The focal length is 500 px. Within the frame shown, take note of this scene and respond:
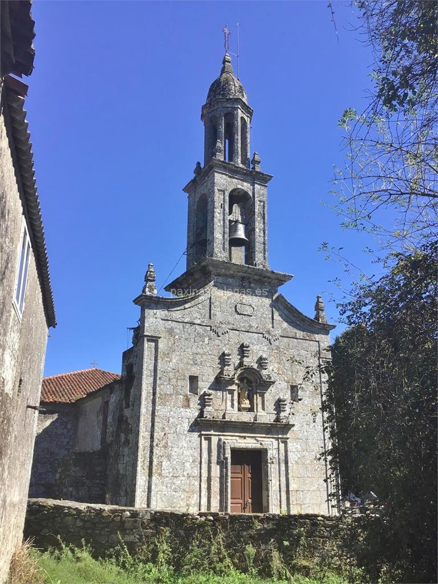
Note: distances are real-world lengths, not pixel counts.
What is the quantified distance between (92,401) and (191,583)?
11202 millimetres

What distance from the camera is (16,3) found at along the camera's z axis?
4227mm

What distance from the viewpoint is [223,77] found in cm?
1947

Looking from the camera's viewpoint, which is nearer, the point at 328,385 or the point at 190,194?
the point at 328,385

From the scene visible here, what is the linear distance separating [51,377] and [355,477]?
1781 cm

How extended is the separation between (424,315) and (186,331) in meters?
9.53

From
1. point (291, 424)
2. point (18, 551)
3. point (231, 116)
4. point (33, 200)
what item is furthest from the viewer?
point (231, 116)

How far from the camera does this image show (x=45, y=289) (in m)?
9.70

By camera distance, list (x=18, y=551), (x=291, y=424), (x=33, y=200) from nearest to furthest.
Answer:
1. (x=33, y=200)
2. (x=18, y=551)
3. (x=291, y=424)

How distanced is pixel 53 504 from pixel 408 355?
7138 millimetres

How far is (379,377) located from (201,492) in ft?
27.3

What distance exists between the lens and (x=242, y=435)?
15195mm

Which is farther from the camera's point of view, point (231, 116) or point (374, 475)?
point (231, 116)

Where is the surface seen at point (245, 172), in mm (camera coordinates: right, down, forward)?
(957, -4312, 18188)

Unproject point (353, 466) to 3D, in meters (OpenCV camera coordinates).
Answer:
(2.26, 2.93, 8.47)

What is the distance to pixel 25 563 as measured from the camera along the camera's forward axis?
7.94 m

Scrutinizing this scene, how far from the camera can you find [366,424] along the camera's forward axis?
7.23 metres

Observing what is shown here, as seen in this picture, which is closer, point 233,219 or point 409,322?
point 409,322

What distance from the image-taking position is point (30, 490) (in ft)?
59.1

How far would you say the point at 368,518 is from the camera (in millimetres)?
6953

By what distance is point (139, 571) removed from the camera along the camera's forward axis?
862 cm

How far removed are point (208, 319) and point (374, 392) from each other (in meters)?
9.04

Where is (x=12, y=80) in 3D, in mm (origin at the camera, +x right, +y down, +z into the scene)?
(-1900, -1953, 4645)
